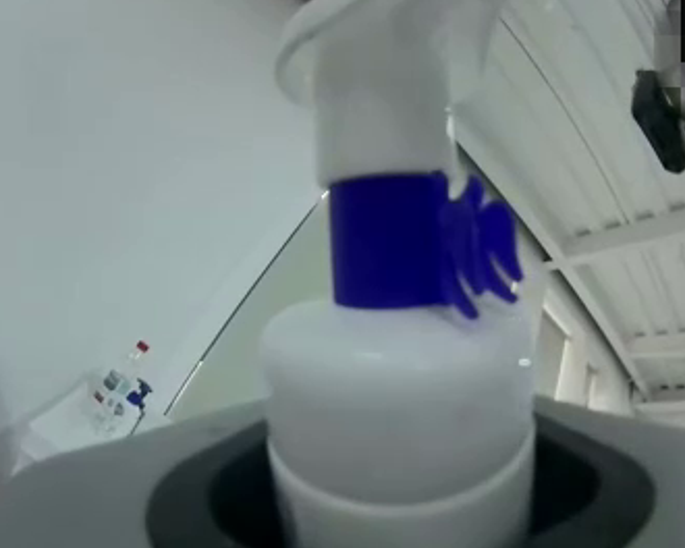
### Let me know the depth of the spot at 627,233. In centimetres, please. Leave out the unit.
163.0

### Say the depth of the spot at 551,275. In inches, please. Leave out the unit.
86.4

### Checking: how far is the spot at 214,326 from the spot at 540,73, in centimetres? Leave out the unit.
193.1

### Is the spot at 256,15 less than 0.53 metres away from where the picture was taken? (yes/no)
no

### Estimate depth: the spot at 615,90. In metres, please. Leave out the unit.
1.084

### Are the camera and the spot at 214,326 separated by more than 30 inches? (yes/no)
yes

